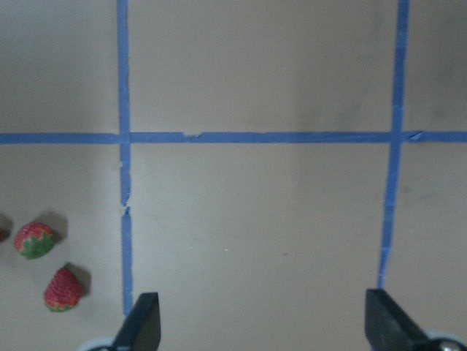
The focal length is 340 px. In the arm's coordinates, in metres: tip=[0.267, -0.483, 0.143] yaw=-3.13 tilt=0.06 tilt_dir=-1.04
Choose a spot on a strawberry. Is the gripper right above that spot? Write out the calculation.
Strawberry: at (34, 241)
Going straight down, the gripper lands at: (255, 229)
Error right in the picture ~ -0.194 m
Error up in the picture ~ -0.001 m
Picture right, in the arm's axes = (cos(yaw), sin(yaw)) = (cos(-3.13), sin(-3.13)) = (-1.000, -0.012)
Picture up, in the arm's axes = (-sin(yaw), cos(yaw)) = (0.012, -1.000)
Move = error right * picture right + error up * picture up = -0.194 * (-1.000, -0.012) + (-0.001) * (0.012, -1.000) = (0.194, 0.003) m
Goal = tip + move = (0.267, -0.483) + (0.194, 0.003) = (0.461, -0.480) m
Distance to move = sqrt(0.194**2 + 0.003**2) = 0.194 m
Lined up (within 0.02 m)? 0.194 >= 0.02, so no
